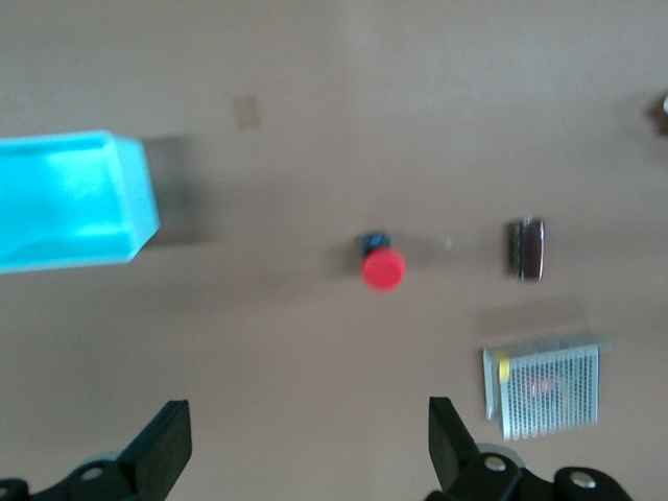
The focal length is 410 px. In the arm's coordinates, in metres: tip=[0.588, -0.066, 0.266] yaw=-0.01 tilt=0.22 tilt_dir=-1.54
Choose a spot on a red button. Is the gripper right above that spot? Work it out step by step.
Red button: pixel (383, 268)
Spot straight below the gripper: (324, 235)
Gap right in the picture ≈ 0.054 m
Gap up in the picture ≈ -0.012 m
Picture right, in the arm's axes = (cos(yaw), sin(yaw)) = (cos(-0.01), sin(-0.01)) = (1.000, -0.010)
Picture up, in the arm's axes = (-sin(yaw), cos(yaw)) = (0.010, 1.000)
Move = gap right × picture right + gap up × picture up = 0.054 × (1.000, -0.010) + (-0.012) × (0.010, 1.000) = (0.054, -0.013) m
New position = tip + move = (0.588, -0.066) + (0.054, -0.013) = (0.642, -0.079) m
Length of the move = √(0.054² + (-0.013)²) = 0.056 m
Lined up (within 0.02 m)? 0.056 ≥ 0.02, so no
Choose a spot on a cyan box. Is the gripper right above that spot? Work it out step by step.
Cyan box: pixel (77, 200)
Spot straight below the gripper: (324, 235)
Gap right in the picture ≈ -0.251 m
Gap up in the picture ≈ 0.042 m
Picture right, in the arm's axes = (cos(yaw), sin(yaw)) = (cos(-0.01), sin(-0.01)) = (1.000, -0.010)
Picture up, in the arm's axes = (-sin(yaw), cos(yaw)) = (0.010, 1.000)
Move = gap right × picture right + gap up × picture up = -0.251 × (1.000, -0.010) + 0.042 × (0.010, 1.000) = (-0.251, 0.045) m
New position = tip + move = (0.588, -0.066) + (-0.251, 0.045) = (0.337, -0.021) m
Length of the move = √((-0.251)² + 0.045²) = 0.255 m
Lined up (within 0.02 m)? 0.255 ≥ 0.02, so no
